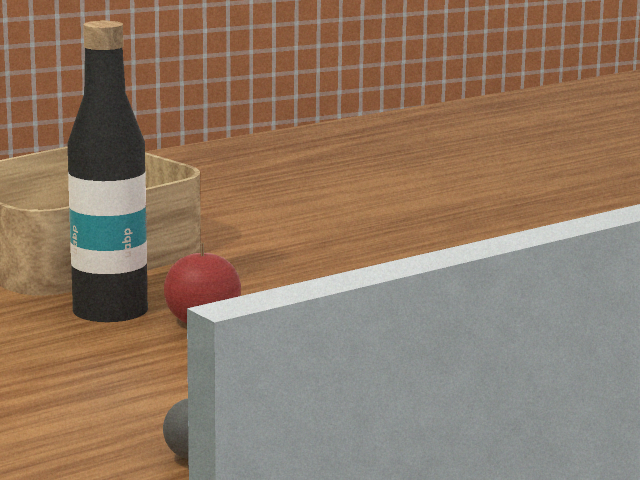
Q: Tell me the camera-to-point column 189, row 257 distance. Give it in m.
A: approx. 1.36m
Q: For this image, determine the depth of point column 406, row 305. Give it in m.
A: approx. 0.75m
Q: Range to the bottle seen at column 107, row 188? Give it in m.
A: approx. 1.34m
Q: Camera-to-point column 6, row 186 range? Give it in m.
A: approx. 1.57m
